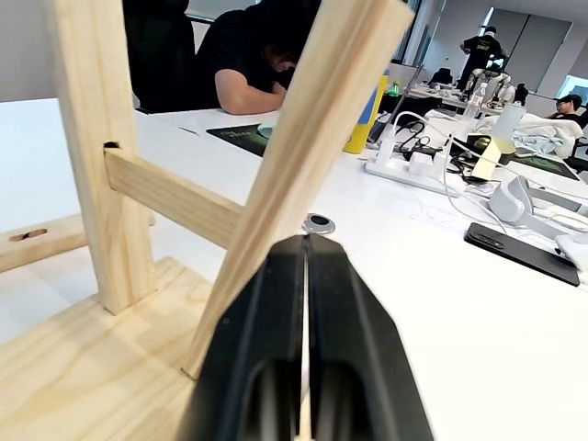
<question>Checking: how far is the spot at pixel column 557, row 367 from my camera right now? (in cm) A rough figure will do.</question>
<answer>About 24 cm</answer>
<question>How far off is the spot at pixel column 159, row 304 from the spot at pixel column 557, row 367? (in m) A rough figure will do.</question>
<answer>About 0.33 m</answer>
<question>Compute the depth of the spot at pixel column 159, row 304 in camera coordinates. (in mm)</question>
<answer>About 211 mm</answer>
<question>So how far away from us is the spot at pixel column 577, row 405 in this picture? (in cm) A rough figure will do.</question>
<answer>About 21 cm</answer>
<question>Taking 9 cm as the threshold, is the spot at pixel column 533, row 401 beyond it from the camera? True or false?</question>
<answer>True</answer>
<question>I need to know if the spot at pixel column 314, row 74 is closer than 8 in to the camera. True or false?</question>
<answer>True</answer>
